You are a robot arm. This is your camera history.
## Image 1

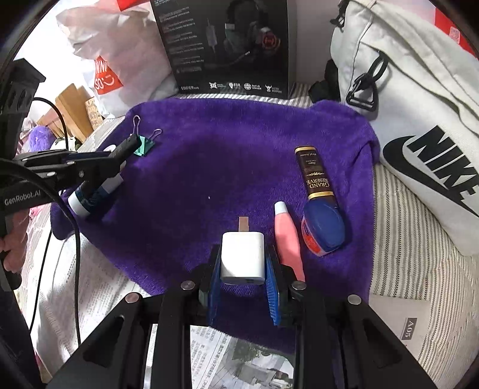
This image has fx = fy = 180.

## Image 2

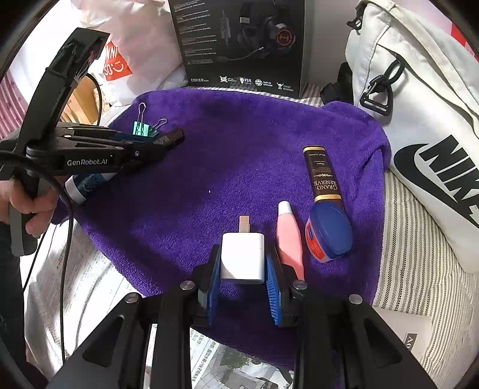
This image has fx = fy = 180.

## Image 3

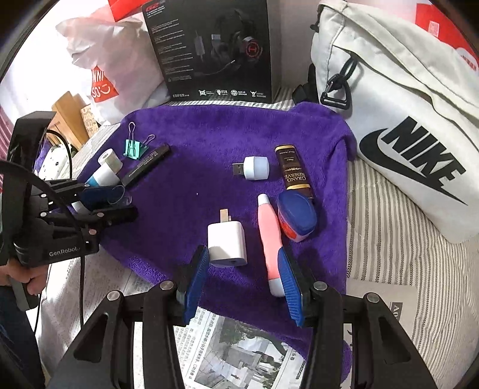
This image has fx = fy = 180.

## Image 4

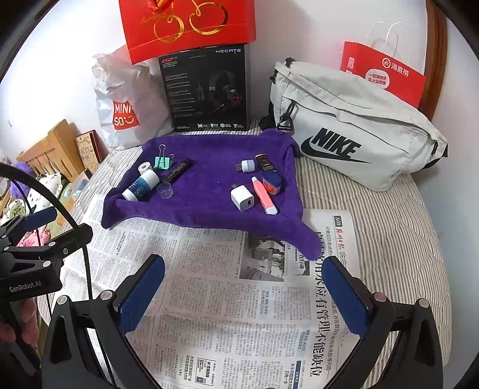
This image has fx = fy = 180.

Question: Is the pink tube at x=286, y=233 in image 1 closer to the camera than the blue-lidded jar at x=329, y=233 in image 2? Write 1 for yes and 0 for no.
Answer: 0

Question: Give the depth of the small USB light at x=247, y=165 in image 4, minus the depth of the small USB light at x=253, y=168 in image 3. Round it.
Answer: 0.17 meters

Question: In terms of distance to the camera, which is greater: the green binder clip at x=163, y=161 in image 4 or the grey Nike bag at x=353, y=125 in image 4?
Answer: the green binder clip

